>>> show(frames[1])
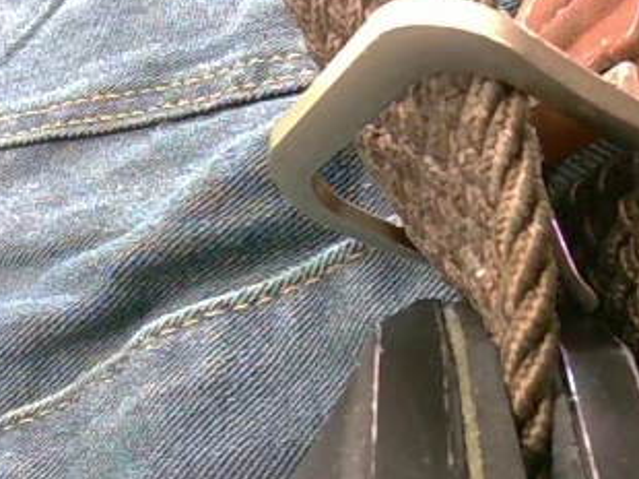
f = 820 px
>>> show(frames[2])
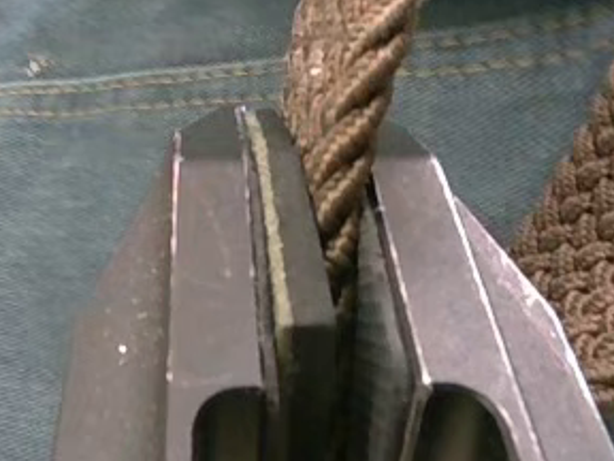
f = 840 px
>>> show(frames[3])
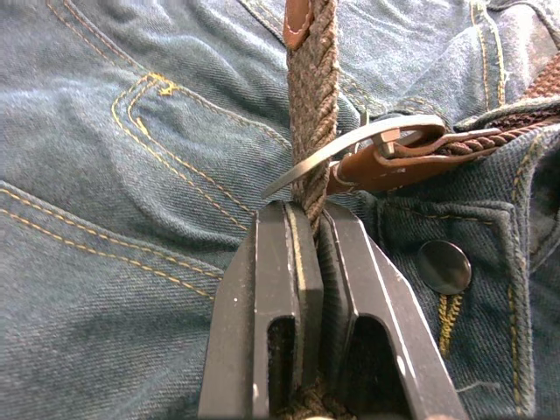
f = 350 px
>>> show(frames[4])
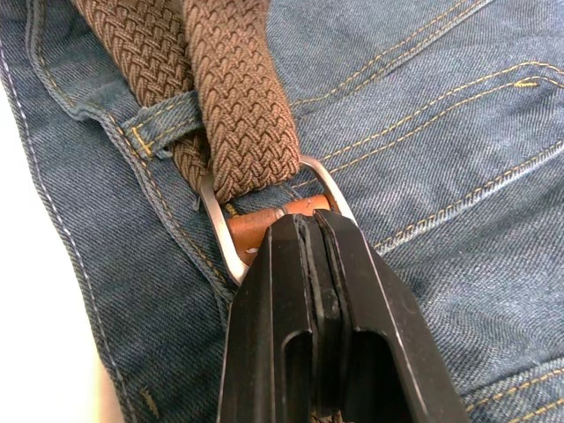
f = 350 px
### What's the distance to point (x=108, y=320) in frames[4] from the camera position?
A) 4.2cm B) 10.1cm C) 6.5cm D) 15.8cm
B

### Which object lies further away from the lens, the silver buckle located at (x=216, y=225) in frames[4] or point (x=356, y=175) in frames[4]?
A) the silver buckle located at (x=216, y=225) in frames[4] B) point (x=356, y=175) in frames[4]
B

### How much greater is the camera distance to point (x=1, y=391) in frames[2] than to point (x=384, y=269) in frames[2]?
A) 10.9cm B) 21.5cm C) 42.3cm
A

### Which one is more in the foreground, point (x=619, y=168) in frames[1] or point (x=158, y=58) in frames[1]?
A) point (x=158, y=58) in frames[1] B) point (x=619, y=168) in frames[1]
B

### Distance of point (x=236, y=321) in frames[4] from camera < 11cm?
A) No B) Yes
B

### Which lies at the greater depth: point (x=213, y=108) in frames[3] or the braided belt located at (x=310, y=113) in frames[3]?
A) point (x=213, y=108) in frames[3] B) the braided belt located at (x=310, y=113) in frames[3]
A

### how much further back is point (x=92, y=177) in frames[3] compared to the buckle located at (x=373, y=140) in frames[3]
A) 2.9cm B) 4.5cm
B

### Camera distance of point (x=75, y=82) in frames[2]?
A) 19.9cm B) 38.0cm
A

